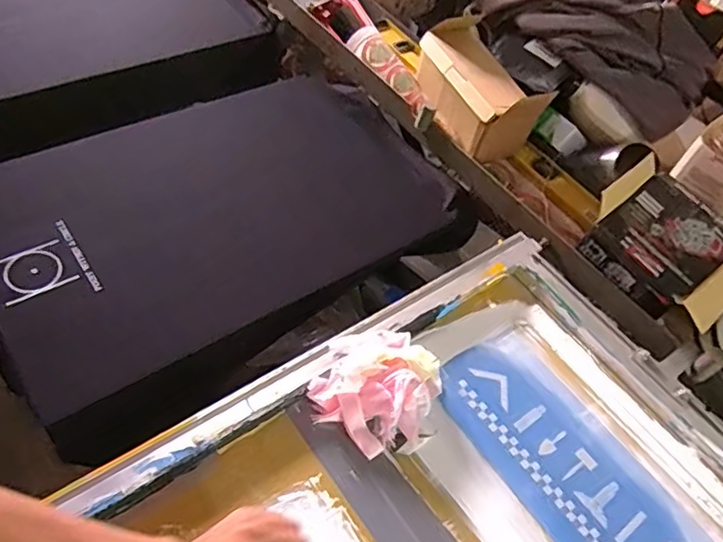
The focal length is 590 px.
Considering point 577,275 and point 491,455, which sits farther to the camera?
point 577,275

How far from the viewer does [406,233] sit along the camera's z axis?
3.082 ft

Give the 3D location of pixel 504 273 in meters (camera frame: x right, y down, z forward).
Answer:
(0.201, 0.004, 0.849)

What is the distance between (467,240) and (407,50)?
423 millimetres

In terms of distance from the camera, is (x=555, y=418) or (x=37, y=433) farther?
(x=37, y=433)

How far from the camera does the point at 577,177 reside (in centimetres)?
101.9

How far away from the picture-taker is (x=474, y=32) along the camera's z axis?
1.082 m

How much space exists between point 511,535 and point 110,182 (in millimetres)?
747

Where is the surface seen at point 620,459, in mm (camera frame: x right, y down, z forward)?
(312, 228, 733)

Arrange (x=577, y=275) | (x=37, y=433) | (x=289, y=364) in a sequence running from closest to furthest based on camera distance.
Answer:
(x=289, y=364) < (x=577, y=275) < (x=37, y=433)

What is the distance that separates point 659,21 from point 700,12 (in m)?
0.112

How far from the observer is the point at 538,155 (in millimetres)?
1021

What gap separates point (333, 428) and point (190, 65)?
0.847 meters

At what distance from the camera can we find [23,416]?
1720 millimetres

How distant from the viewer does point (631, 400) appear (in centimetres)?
78.8

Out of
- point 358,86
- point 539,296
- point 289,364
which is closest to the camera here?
point 289,364

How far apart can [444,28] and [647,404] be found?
0.681 metres

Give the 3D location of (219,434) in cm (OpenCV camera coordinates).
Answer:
(-15.4, 17.7, 63.5)

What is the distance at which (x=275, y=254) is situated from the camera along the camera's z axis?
917 mm

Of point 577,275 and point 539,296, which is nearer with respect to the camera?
point 539,296

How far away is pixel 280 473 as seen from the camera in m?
0.642

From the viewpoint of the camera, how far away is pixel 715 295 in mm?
807

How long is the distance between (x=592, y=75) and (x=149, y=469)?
0.919 m
